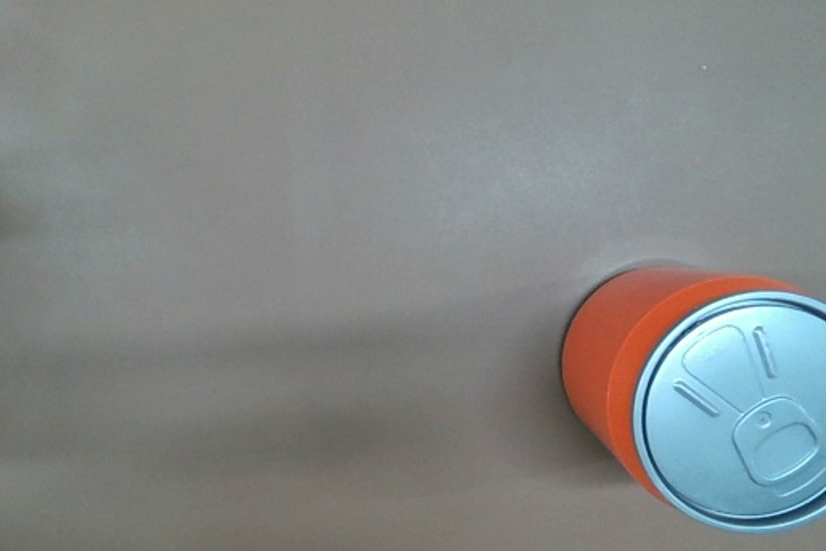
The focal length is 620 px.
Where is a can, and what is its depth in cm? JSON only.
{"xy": [736, 392], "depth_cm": 41.6}
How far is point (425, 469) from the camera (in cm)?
64.4
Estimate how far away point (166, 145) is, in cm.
60.9
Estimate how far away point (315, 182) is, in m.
0.607
